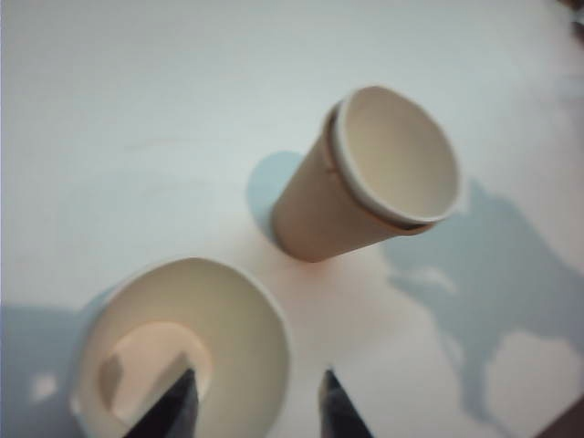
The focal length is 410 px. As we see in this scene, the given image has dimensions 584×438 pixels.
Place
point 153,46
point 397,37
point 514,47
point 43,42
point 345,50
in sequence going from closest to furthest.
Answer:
point 43,42 < point 153,46 < point 345,50 < point 397,37 < point 514,47

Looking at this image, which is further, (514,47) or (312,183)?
(514,47)

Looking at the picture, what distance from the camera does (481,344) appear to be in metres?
0.314

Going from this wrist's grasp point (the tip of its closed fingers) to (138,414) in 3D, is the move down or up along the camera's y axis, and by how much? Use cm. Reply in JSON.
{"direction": "down", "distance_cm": 5.6}

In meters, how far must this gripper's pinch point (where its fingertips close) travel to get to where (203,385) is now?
0.140

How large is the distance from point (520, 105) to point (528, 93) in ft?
0.106

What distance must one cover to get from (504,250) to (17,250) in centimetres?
35.7

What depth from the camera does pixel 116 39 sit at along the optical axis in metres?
0.273

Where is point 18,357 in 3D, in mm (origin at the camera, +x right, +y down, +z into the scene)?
(-129, 63, 190)

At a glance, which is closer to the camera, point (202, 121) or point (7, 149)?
point (7, 149)

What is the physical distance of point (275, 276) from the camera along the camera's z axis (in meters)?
0.261

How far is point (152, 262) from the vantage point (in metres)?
0.232

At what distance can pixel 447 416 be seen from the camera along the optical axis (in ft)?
0.912

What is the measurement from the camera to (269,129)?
30.2 centimetres

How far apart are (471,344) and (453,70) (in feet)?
0.928

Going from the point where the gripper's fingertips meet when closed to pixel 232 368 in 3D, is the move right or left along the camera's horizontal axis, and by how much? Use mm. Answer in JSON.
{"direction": "left", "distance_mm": 23}

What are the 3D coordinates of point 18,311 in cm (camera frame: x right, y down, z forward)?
(-13.3, 4.3, 19.6)

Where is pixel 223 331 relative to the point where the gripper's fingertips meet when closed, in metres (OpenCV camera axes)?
(-0.027, 0.015, 0.102)

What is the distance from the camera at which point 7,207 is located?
0.689ft

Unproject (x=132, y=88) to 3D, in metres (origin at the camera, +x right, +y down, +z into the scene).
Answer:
(-0.107, -0.084, 0.266)

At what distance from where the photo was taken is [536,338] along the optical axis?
1.125ft

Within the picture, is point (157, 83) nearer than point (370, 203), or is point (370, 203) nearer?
point (370, 203)

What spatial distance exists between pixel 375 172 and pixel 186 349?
150 mm

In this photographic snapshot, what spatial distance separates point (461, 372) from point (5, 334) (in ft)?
0.911

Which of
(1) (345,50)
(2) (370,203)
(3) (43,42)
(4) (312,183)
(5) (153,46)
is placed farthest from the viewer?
(1) (345,50)

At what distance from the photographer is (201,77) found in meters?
0.292

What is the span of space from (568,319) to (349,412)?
370mm
